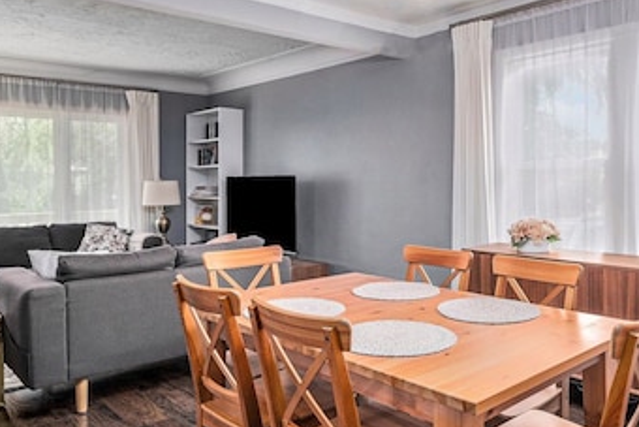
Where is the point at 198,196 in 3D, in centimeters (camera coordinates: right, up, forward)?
(-143, 22, 706)

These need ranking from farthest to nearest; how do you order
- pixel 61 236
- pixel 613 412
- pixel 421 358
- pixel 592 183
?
1. pixel 61 236
2. pixel 592 183
3. pixel 421 358
4. pixel 613 412

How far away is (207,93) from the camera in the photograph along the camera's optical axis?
7414 millimetres

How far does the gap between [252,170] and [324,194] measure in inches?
53.8

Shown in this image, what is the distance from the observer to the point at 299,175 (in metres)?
5.97

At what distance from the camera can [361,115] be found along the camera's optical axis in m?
5.12

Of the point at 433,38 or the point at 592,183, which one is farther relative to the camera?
the point at 433,38

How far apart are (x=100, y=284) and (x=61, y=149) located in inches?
145

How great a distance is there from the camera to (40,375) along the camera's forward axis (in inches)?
126

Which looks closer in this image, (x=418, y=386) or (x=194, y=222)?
(x=418, y=386)

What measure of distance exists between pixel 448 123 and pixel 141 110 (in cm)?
408

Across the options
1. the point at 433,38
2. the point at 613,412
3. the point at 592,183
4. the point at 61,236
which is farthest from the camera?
the point at 61,236

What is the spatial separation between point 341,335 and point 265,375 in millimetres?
356

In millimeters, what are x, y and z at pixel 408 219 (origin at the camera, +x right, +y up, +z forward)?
(769, -43, 4734)

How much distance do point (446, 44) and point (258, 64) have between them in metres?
2.66

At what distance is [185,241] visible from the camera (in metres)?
7.29

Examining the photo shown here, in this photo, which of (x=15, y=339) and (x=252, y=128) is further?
(x=252, y=128)

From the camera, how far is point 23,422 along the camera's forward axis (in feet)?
10.5

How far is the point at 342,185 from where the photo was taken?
541 centimetres

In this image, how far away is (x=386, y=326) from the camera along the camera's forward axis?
1.94 metres

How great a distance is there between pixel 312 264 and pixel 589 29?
308cm

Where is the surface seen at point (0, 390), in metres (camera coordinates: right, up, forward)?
(-1.73, -0.96, 3.38)

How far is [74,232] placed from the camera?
6.21 m
